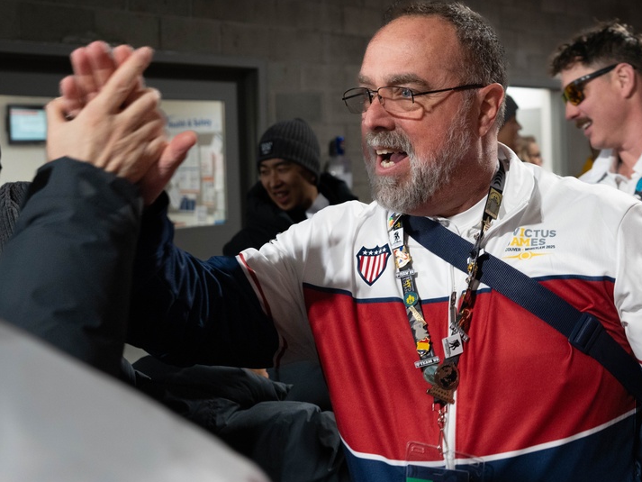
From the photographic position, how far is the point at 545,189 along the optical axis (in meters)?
1.63

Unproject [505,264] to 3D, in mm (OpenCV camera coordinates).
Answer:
(364, 46, 1515)

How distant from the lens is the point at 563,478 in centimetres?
144

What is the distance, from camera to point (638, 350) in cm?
149

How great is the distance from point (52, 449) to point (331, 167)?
5.63 meters

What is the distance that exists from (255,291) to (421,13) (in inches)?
27.8

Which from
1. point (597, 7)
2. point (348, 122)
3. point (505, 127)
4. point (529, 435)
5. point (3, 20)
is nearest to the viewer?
point (529, 435)

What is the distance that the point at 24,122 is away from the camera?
474cm

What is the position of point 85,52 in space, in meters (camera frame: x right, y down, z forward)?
(-0.31, -0.25, 1.03)

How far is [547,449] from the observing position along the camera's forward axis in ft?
4.73

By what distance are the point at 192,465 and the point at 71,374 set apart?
0.28 feet

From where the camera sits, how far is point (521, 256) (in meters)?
1.54

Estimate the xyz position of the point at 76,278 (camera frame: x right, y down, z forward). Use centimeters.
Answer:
(-25, 4, 80)

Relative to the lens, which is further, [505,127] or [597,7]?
[597,7]

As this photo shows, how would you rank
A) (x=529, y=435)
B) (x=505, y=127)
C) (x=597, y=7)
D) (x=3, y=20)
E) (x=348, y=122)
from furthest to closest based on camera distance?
(x=597, y=7) > (x=348, y=122) > (x=3, y=20) > (x=505, y=127) > (x=529, y=435)

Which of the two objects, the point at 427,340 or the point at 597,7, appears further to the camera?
the point at 597,7

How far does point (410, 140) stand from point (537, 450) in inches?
26.7

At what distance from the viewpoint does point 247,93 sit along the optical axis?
5.73 metres

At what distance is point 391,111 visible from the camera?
1.66 metres

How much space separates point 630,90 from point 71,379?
105 inches

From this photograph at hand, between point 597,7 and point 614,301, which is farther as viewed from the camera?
point 597,7

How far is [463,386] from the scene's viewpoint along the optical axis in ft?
4.79

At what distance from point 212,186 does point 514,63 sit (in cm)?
345
